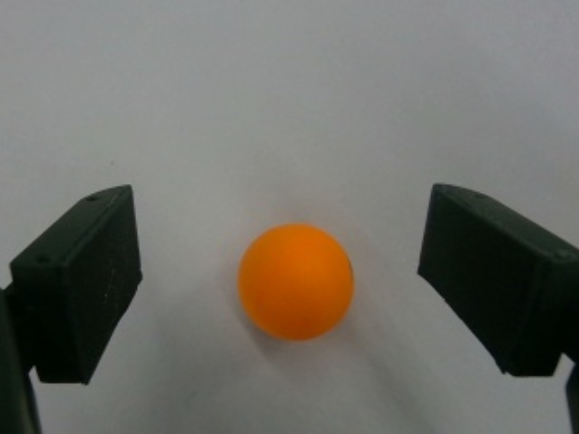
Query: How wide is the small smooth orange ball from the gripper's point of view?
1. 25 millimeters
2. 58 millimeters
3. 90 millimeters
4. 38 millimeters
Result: 4. 38 millimeters
